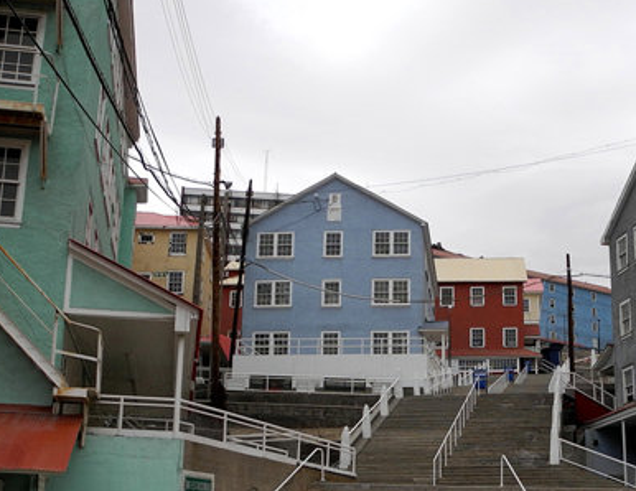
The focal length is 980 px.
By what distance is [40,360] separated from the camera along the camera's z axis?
55.8 feet

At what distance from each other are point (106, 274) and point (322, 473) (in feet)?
23.9

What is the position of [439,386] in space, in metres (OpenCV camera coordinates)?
(5.01, 5.83, 40.42)

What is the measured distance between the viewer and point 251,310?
152ft

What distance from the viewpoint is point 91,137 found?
2139 cm

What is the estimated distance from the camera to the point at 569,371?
37.6 meters

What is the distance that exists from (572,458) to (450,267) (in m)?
34.9

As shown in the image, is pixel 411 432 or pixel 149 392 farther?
pixel 411 432

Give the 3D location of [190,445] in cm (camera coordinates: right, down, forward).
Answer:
(-225, 353, 1730)

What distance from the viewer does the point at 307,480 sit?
21.5 meters

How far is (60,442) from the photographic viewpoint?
1610 centimetres

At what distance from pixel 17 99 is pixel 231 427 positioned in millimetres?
15862

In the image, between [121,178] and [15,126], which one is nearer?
[15,126]

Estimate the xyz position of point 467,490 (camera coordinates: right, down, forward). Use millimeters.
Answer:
(3331, 5467, 21728)

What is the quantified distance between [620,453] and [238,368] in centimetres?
1643

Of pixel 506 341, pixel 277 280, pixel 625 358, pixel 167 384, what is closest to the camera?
pixel 167 384

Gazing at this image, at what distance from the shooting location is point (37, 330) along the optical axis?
18420 mm

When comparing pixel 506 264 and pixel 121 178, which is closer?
pixel 121 178

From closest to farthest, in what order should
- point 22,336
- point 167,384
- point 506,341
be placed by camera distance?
1. point 22,336
2. point 167,384
3. point 506,341

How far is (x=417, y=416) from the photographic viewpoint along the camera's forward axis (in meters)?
31.4

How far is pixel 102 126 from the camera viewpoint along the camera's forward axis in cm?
2369

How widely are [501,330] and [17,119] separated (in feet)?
157

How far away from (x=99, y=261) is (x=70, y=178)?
1779mm
